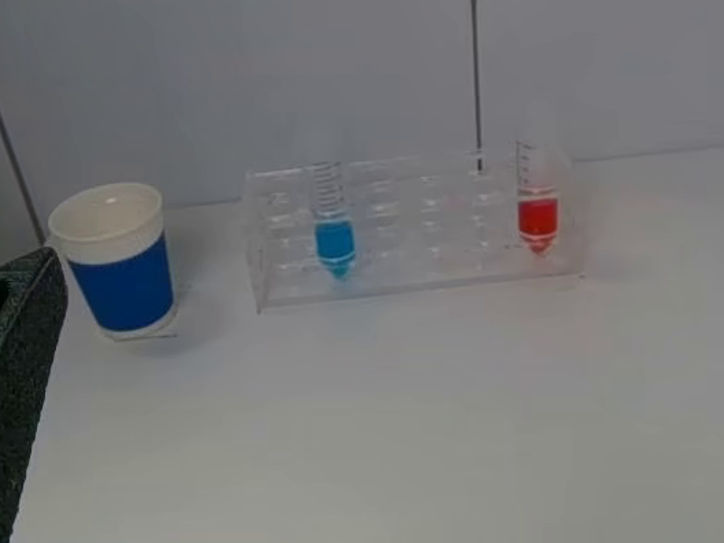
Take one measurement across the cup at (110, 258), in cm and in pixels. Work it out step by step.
Physical size ≈ 11.3 cm
Edges: (101, 185), (121, 338)
Size in the image = √((121 − 101)² + (338 − 185)²) = 154 px
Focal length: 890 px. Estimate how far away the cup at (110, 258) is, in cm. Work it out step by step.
Distance from the camera = focal length × physical size / size in the image = 890 × 11.3 / 154 = 65.3 cm
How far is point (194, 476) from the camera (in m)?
0.523
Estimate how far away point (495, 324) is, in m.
0.607
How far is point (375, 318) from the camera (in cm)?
63.0
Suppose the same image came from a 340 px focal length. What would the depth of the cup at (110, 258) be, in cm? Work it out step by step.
Distance from the camera = focal length × physical size / size in the image = 340 × 11.3 / 154 = 24.9 cm
